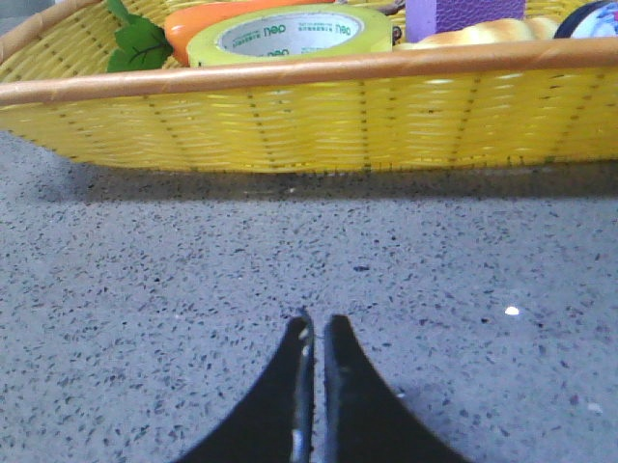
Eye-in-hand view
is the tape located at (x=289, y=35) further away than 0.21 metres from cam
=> Yes.
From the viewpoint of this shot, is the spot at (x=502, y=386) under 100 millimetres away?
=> No.
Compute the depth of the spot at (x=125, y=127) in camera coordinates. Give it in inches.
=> Its depth is about 9 inches.
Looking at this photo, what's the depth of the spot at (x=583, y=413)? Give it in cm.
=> It's about 14 centimetres away.
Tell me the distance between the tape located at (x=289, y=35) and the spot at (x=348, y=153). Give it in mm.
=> Looks like 118 millimetres.
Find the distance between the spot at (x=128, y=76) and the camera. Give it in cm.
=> I'd say 19 centimetres.
